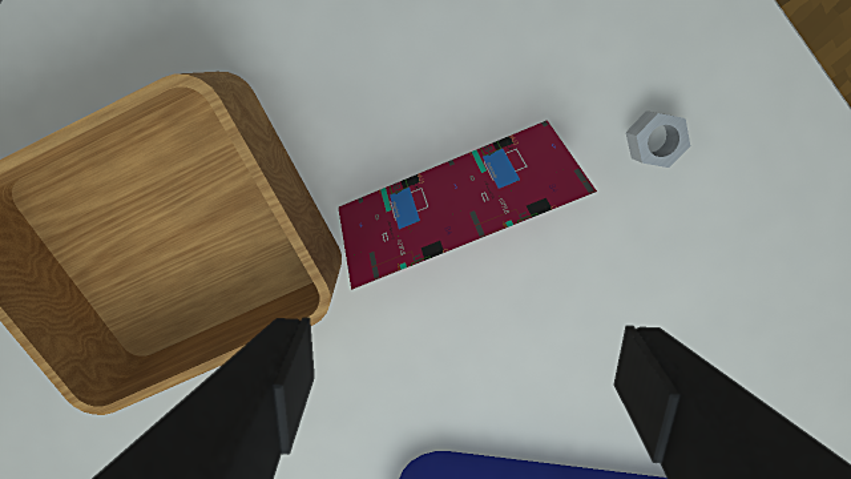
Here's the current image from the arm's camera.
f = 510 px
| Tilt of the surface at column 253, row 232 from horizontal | 0° |
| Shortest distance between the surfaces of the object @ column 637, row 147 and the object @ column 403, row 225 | 46 millimetres |
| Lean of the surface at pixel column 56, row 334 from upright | 0° |
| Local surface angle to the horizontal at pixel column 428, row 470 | 90° |
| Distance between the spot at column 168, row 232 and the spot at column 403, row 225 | 161 millimetres |
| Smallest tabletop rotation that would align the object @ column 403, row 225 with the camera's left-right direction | 22° |
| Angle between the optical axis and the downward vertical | 19° |
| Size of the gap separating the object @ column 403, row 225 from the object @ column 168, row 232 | 12 millimetres |
